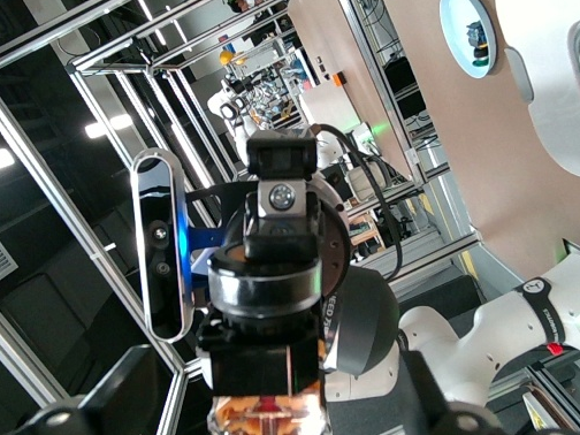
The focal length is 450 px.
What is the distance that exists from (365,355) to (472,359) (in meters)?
0.498

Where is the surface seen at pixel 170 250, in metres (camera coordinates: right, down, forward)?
(-0.068, 0.019, 0.258)

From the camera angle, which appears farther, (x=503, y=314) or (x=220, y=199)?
(x=503, y=314)

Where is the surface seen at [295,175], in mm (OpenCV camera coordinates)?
(2, -16, 172)

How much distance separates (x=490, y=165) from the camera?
111.5 cm

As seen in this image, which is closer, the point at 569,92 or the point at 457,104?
the point at 569,92

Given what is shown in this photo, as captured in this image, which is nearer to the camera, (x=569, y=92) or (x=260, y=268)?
(x=260, y=268)

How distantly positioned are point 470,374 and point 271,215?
728mm

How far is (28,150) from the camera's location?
4.527 feet

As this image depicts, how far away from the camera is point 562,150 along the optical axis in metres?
0.459

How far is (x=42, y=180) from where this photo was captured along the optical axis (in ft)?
4.595

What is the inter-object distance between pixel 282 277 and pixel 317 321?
0.023 meters

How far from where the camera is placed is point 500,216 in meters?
1.234

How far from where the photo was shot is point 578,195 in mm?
774

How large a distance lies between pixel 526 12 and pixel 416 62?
0.945m

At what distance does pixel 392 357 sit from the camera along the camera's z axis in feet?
2.656

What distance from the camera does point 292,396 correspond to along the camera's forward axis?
0.479 ft

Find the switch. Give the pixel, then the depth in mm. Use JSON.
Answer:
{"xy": [266, 429], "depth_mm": 153}
